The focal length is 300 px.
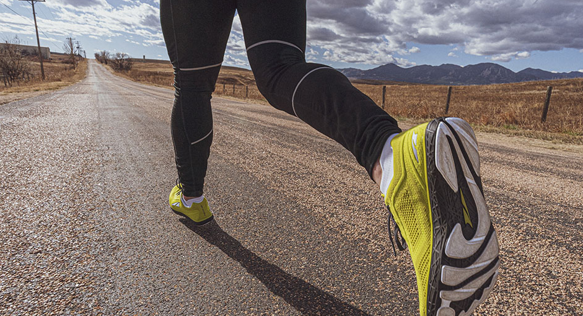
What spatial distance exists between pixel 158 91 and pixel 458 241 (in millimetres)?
17261

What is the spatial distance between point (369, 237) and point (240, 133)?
2.82 meters

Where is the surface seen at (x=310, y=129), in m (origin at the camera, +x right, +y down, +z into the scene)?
(0.28, -0.44, 4.62)

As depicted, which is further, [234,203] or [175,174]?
[175,174]

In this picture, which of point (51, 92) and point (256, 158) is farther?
point (51, 92)

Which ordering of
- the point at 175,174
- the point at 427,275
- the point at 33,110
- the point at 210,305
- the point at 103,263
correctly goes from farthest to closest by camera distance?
1. the point at 33,110
2. the point at 175,174
3. the point at 103,263
4. the point at 210,305
5. the point at 427,275

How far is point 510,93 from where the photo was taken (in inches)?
1198

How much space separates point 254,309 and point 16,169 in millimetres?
2157

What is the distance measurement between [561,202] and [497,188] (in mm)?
339

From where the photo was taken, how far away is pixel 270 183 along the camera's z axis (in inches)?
81.2

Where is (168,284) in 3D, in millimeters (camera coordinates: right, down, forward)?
(-427, 439, 1008)

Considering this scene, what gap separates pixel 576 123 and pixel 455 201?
948cm

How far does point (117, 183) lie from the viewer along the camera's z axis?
1900mm

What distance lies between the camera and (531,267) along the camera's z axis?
1.19 m

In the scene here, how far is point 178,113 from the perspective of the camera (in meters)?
1.44

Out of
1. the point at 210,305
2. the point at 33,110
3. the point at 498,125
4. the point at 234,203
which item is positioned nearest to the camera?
the point at 210,305

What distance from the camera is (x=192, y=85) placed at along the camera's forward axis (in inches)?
54.2

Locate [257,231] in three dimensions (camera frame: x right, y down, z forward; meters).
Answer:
(-0.17, 0.35, 1.42)

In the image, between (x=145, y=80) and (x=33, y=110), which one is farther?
(x=145, y=80)

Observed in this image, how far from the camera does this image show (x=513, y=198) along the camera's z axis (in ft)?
6.44

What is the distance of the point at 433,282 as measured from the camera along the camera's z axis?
2.38 ft

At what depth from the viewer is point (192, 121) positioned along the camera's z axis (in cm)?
143

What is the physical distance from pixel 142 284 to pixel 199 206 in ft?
1.63
